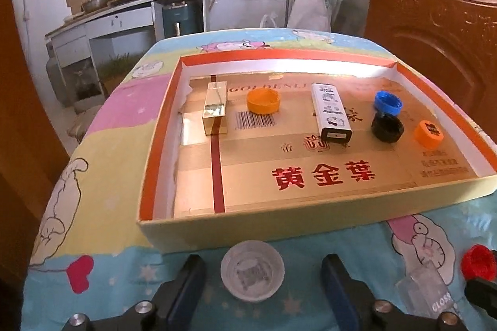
If the camera had to dodge the labelled orange cap @ 430,133, which way should it dodge, right or left?
[1] right
[2] left
[2]
Reading the picture like a line of English text, which of the labelled orange cap @ 430,133 or the white cap @ 253,276 would you reach last?
[1] the labelled orange cap
[2] the white cap
[1]
Splitting the image with a vertical line between the white cap @ 253,276 and the blue cap @ 388,103, is the white cap @ 253,276 in the right or left part?
[1] left
[2] right
[1]
